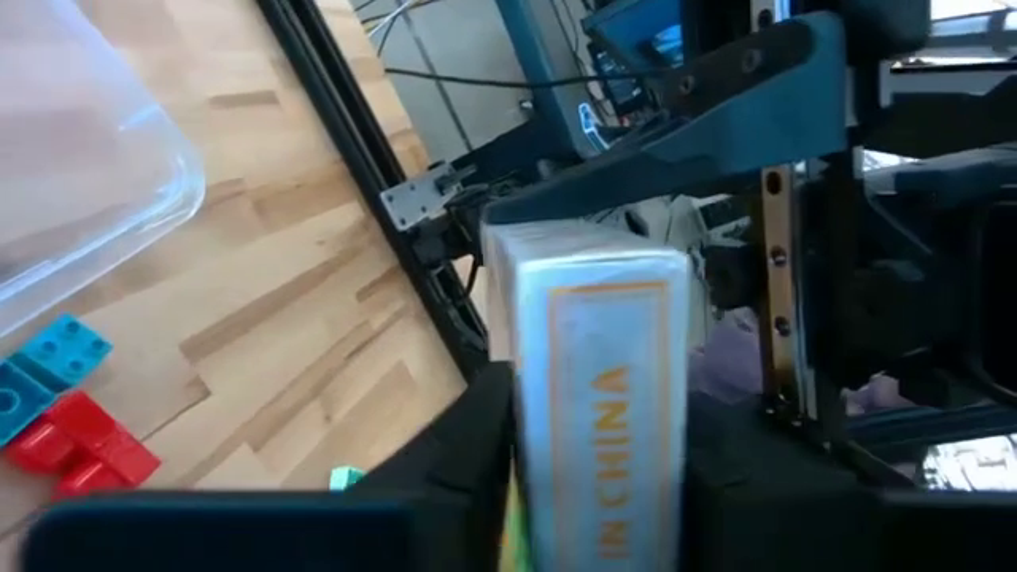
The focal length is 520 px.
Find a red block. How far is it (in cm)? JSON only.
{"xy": [75, 444], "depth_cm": 27.8}
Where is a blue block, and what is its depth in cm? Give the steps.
Pixel: (61, 355)
Endpoints: (40, 332), (85, 377)
Apparent size = √((85 - 40)² + (377 - 332)²) = 64 px
Physical size ≈ 3.4 cm
Depth = focal length · physical size / apparent size = 520 · 3.4 / 64 = 27.6 cm
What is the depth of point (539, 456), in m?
0.062
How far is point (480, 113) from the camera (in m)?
3.022
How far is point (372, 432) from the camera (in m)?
0.501
